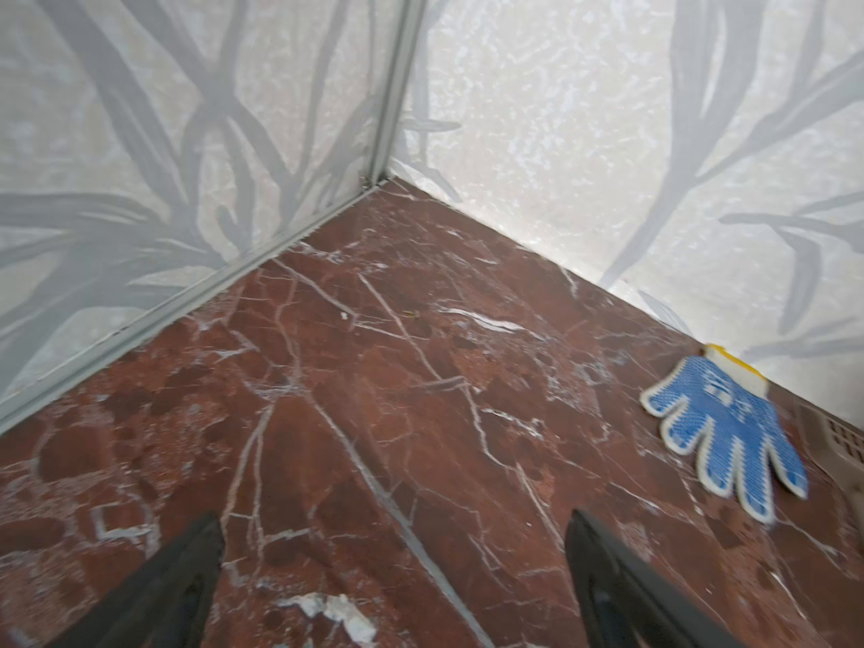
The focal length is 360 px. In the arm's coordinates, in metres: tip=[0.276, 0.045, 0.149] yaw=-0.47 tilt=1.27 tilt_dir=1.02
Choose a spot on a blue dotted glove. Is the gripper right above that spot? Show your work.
Blue dotted glove: pixel (710, 412)
Where the gripper would land: (317, 626)
Error right in the image ≈ 0.391 m
Error up in the image ≈ 0.178 m
Image right, in the arm's axes = (cos(yaw), sin(yaw)) = (cos(-0.47), sin(-0.47)) = (0.892, -0.453)
Image up, in the arm's axes = (-sin(yaw), cos(yaw)) = (0.453, 0.892)
Move = error right × image right + error up × image up = 0.391 × (0.892, -0.453) + 0.178 × (0.453, 0.892) = (0.429, -0.018) m
New position = tip + move = (0.276, 0.045) + (0.429, -0.018) = (0.705, 0.027) m
Length of the move = √(0.429² + (-0.018)²) = 0.429 m
Lined up (within 0.02 m)? 0.429 ≥ 0.02, so no
